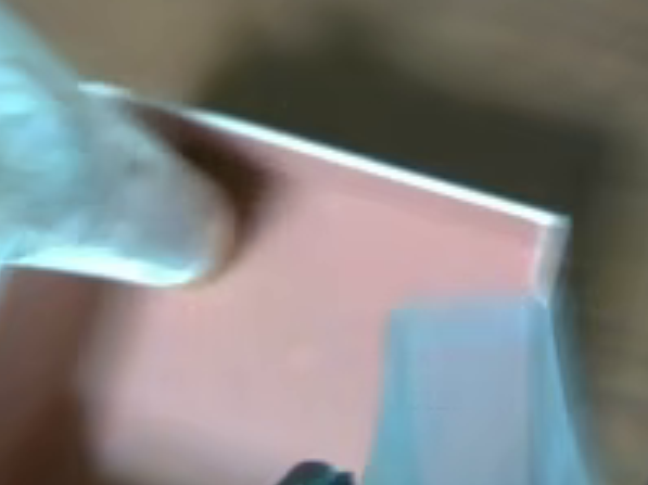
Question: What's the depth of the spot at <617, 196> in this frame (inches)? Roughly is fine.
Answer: 17 in

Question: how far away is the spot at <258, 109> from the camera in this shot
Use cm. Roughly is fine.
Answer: 48 cm

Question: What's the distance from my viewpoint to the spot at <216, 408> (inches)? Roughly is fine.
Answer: 18 in

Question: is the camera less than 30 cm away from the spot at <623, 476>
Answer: no

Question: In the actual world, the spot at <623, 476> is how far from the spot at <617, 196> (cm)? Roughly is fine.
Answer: 12 cm

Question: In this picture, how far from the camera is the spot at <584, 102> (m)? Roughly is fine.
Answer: 0.45 m

